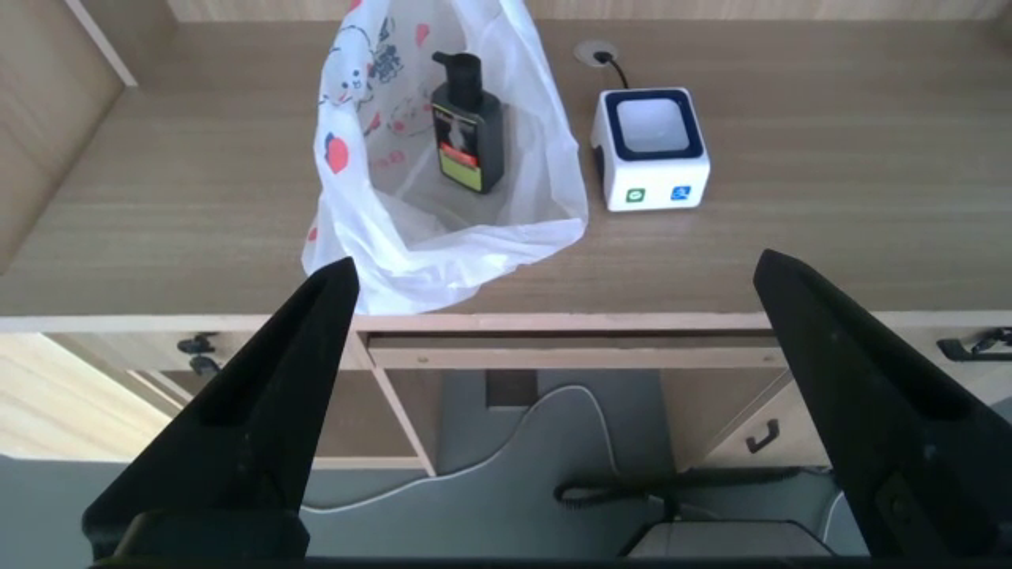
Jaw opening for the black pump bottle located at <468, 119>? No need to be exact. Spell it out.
Six centimetres.
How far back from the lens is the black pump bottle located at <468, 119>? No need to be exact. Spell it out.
Forty-seven centimetres.
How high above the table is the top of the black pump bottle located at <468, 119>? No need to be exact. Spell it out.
Fourteen centimetres.
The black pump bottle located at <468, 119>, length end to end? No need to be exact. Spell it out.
Thirteen centimetres.
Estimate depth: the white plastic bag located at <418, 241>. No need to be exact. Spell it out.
Thirty-eight centimetres.
